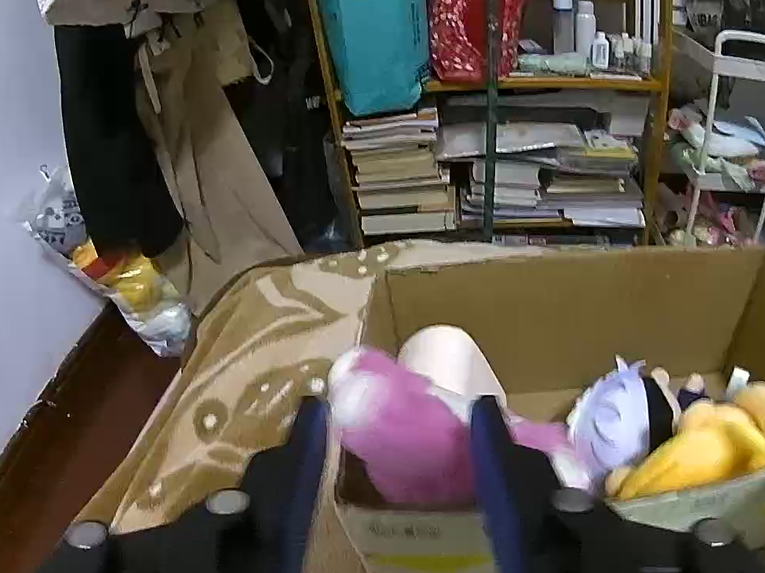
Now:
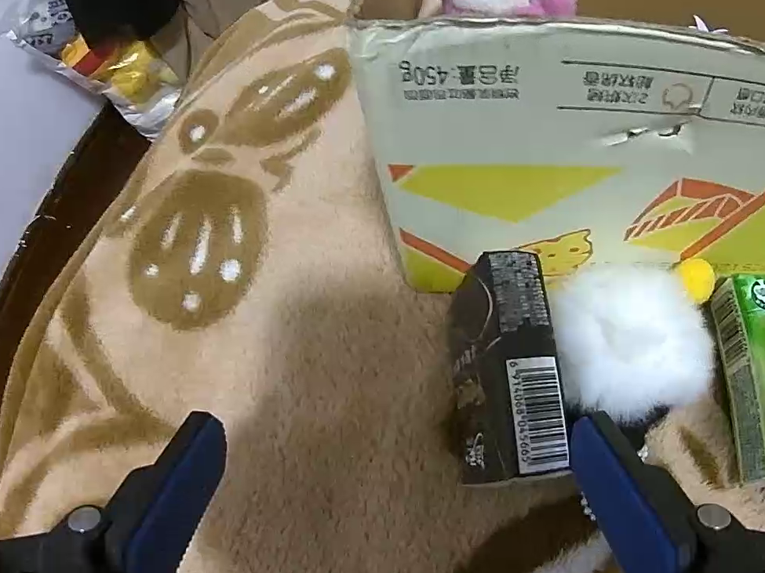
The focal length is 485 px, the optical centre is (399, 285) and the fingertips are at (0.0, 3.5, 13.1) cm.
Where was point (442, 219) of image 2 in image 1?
[401, 571]
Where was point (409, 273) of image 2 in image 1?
out of view
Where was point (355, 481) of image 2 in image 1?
out of view
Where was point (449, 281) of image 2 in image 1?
out of view
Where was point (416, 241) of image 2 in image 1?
out of view
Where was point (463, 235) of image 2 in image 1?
out of view
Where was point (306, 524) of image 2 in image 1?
out of view
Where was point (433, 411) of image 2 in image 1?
out of view
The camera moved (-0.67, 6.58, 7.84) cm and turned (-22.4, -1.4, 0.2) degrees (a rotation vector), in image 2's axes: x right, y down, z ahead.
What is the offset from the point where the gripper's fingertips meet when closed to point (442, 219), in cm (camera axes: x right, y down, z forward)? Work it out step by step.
Same point in image 1: (401, 571)
Lens distortion: too large to triangulate
Estimated depth ~ 14.1 cm
Right of the camera = (x - centre x) * depth / focal length = (442 - 399) * 14.1 / 485 = 1.3 cm
Down from the camera = (y - centre y) * depth / focal length = (219 - 285) * 14.1 / 485 = -1.9 cm
Offset = (right, down, depth) - fingertips = (1.3, -1.9, 14.1) - (0.0, 3.5, 13.1) = (1.3, -5.4, 1.0) cm
Between the fingers? no
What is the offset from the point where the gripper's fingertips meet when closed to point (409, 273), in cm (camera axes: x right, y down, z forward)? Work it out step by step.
Same point in image 1: out of view, so can't triangulate
Estimated depth ~ 17.2 cm
Right of the camera = (x - centre x) * depth / focal length = (409 - 399) * 17.2 / 485 = 0.4 cm
Down from the camera = (y - centre y) * depth / focal length = (273 - 285) * 17.2 / 485 = -0.4 cm
Offset = (right, down, depth) - fingertips = (0.4, -0.4, 17.2) - (0.0, 3.5, 13.1) = (0.4, -3.9, 4.1) cm
Between the fingers? no
